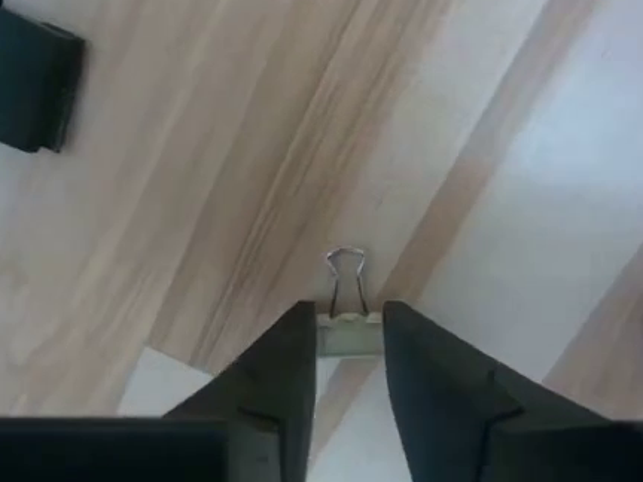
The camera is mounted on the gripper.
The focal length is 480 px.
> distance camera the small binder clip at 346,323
Roughly 10.0 centimetres.
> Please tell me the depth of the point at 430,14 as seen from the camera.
Roughly 8.2 centimetres.
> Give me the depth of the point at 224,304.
Roughly 10.1 centimetres.
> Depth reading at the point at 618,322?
Roughly 9.8 centimetres.
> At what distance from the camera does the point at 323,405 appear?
Roughly 10.7 centimetres.
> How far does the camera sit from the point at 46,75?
Roughly 8.6 centimetres.
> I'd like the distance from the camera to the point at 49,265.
Roughly 10.0 centimetres.
